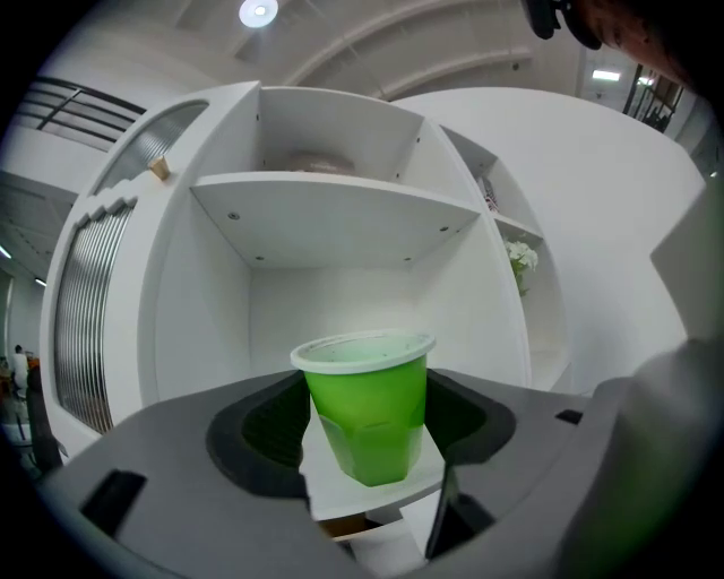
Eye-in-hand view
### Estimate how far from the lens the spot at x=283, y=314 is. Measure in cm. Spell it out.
thirty-three centimetres

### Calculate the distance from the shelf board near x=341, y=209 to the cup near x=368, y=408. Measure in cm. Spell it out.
twenty-one centimetres

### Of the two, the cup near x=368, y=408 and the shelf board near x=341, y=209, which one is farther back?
the shelf board

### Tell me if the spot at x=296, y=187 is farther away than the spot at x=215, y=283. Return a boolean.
false

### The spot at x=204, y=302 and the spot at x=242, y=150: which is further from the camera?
the spot at x=242, y=150

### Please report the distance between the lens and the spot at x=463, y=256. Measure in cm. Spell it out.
twenty-seven centimetres

